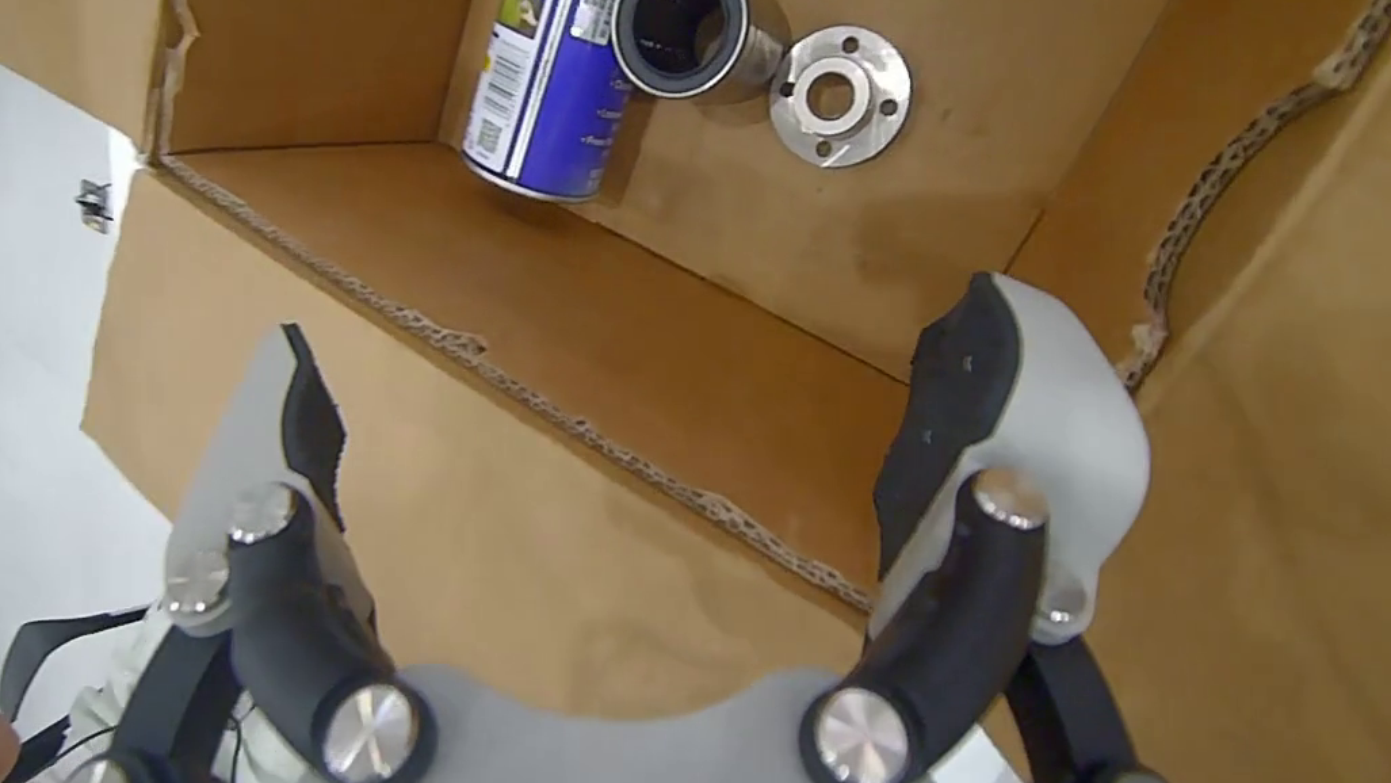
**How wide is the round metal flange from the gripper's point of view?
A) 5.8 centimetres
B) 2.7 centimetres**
A) 5.8 centimetres

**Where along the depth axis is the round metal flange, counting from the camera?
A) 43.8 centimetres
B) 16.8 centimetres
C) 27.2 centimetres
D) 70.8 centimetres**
C) 27.2 centimetres

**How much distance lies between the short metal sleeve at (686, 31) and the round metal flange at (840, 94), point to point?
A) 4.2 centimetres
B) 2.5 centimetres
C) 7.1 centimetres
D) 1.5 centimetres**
C) 7.1 centimetres

